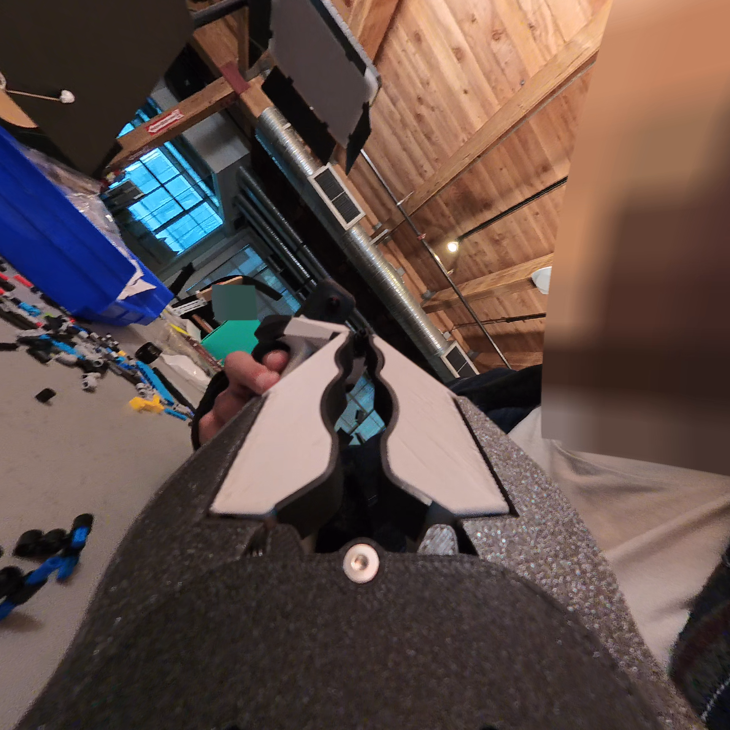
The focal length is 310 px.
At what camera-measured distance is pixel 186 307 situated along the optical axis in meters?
1.596

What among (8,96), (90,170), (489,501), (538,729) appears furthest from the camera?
(90,170)

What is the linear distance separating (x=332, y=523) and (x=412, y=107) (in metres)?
3.663

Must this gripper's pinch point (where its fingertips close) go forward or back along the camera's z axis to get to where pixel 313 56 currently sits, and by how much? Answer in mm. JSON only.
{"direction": "forward", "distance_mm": 501}

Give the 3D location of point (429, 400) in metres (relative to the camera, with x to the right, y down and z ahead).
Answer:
(0.020, 0.011, 0.094)

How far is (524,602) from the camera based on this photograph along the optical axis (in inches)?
1.86

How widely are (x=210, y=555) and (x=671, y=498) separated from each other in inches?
12.72

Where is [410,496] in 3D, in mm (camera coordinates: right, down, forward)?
(10, 29, 68)

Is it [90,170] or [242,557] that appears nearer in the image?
[242,557]

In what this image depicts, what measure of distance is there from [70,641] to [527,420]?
387 mm

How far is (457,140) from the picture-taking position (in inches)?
110.18

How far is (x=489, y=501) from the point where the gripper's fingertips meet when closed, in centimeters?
10.1

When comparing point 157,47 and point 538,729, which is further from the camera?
point 157,47

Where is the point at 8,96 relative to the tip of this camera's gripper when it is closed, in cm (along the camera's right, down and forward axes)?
(-34.2, -24.4, 14.2)

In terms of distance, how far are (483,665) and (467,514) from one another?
2.5 cm

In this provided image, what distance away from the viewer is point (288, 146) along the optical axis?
3361 millimetres

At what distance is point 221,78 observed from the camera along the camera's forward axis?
3655 millimetres

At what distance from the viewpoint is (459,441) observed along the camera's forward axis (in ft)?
0.261

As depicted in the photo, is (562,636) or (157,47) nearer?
(562,636)

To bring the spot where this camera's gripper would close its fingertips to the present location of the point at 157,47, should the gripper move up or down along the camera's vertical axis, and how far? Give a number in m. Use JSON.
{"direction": "up", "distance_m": 0.418}

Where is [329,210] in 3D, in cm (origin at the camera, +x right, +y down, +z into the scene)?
(-41.2, -179.5, 354.8)

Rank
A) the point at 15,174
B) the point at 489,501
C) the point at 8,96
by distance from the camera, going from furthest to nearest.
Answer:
the point at 15,174
the point at 8,96
the point at 489,501

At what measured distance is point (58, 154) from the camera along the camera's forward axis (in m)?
0.477

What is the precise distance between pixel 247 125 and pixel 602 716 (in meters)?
5.949

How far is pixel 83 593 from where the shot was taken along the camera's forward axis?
143 millimetres

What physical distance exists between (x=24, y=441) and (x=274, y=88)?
0.949m

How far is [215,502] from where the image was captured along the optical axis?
65mm
